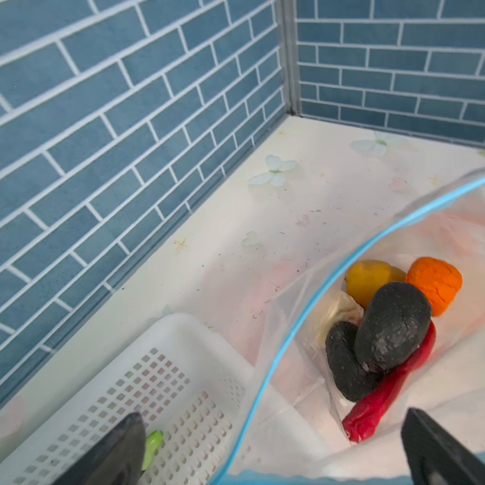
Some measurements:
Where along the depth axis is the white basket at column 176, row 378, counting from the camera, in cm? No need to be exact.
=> ~33 centimeters.
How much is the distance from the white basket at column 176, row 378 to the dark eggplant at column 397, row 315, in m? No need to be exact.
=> ~0.26 meters.
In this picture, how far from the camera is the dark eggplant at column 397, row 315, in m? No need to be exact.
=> ~0.23 meters.
